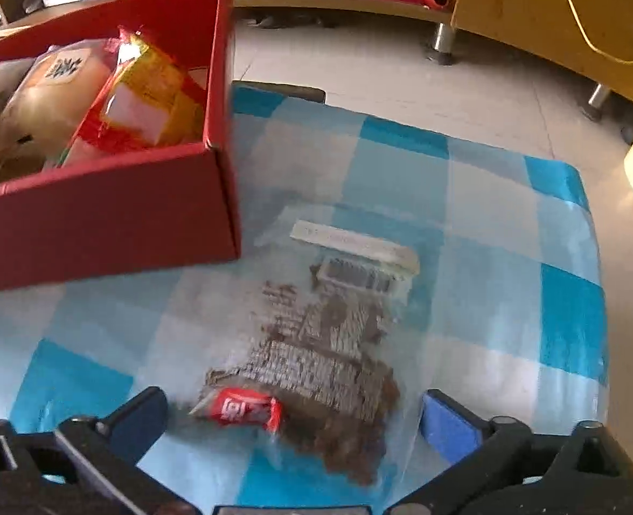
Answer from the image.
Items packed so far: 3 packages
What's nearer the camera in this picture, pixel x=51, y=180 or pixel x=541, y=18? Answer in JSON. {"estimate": "pixel x=51, y=180"}
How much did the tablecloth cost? Can't tell from the photo.
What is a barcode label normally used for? Scanning to identify a product.
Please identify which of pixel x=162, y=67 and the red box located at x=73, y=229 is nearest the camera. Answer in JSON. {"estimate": "red box located at x=73, y=229"}
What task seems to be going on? Probably picking up packaged snacks to box them.
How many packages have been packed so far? So far, 3 packages have been packed.
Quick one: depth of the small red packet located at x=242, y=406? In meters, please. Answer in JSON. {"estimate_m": 0.137}
